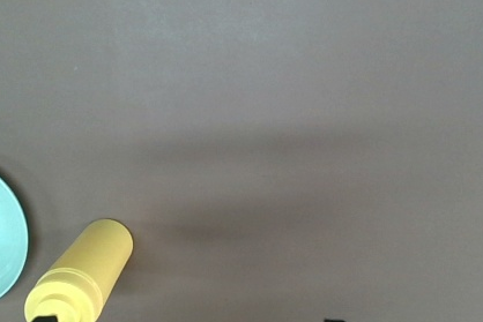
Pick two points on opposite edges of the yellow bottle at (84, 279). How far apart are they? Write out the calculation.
Physical size ~ 5.8 cm
Endpoints: (56, 261), (108, 295)
Apparent size = sqrt((108 - 56)**2 + (295 - 261)**2) = 62 px
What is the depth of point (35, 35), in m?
0.497
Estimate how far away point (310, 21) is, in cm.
49.5
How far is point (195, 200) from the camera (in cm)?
53.5
